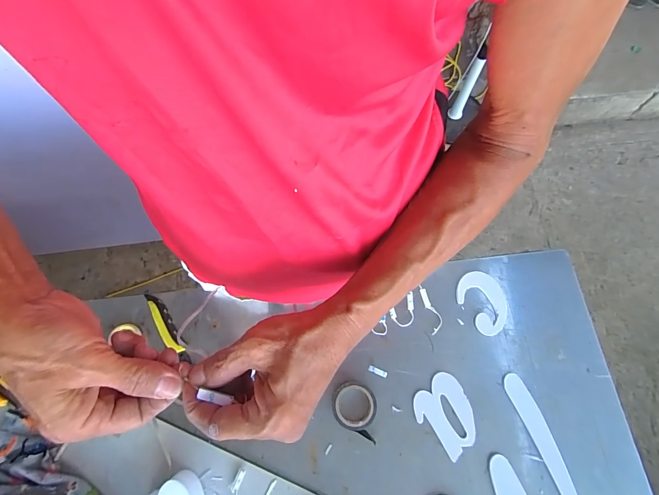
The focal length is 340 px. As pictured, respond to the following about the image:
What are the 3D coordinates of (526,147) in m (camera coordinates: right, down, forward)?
(0.162, -0.083, 0.282)

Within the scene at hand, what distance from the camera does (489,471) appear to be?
1.399 feet

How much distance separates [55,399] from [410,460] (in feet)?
1.284

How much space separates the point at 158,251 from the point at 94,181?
12.93 inches

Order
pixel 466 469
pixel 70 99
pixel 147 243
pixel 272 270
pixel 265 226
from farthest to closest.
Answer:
pixel 147 243
pixel 466 469
pixel 272 270
pixel 265 226
pixel 70 99

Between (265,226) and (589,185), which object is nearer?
(265,226)

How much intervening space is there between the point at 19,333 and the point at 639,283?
5.467ft

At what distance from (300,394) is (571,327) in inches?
17.41

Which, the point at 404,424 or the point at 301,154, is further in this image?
the point at 404,424

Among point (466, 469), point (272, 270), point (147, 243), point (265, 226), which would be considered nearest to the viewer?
point (265, 226)

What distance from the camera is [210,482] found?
42.3 centimetres

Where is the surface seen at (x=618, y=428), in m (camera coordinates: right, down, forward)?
(0.370, 0.232, 0.439)

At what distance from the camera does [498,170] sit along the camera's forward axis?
0.283 meters

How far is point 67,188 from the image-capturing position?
1.169 m

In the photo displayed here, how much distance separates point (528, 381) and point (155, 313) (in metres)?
0.522

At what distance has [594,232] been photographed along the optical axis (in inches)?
50.49

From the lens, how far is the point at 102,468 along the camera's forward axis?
0.431 m

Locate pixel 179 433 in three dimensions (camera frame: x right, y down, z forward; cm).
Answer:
(-19.2, 23.9, 43.9)

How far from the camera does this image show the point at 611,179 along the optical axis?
55.15 inches

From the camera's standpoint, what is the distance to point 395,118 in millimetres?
258

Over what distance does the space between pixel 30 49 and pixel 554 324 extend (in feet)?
1.980

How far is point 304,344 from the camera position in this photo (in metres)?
0.238
